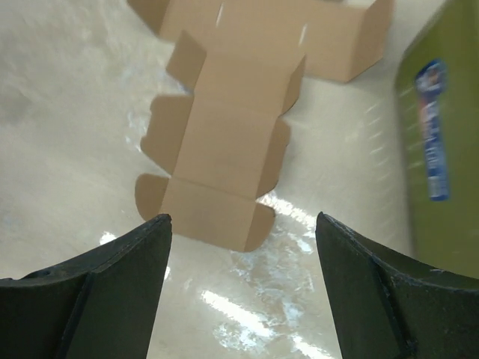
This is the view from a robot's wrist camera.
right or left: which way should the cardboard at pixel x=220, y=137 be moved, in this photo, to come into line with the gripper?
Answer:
right
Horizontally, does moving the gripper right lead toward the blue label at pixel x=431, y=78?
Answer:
yes
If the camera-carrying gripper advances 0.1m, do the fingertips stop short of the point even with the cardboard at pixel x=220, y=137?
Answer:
yes
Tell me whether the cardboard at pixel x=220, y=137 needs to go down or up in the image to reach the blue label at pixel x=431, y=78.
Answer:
up
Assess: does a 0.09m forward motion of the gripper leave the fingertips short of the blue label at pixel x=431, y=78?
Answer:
yes
